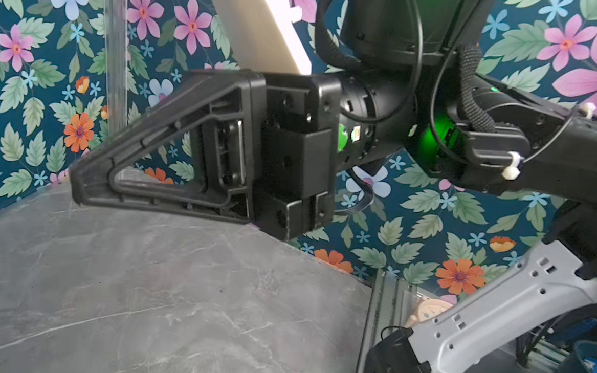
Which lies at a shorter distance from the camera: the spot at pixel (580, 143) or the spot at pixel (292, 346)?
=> the spot at pixel (580, 143)
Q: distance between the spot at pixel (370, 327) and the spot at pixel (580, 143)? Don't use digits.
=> forty-eight centimetres
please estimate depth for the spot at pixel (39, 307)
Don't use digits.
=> forty-seven centimetres
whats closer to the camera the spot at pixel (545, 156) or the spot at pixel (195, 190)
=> the spot at pixel (195, 190)
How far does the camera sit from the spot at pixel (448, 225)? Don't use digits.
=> seventy-one centimetres
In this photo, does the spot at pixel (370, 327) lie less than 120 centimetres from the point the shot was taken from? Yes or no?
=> yes
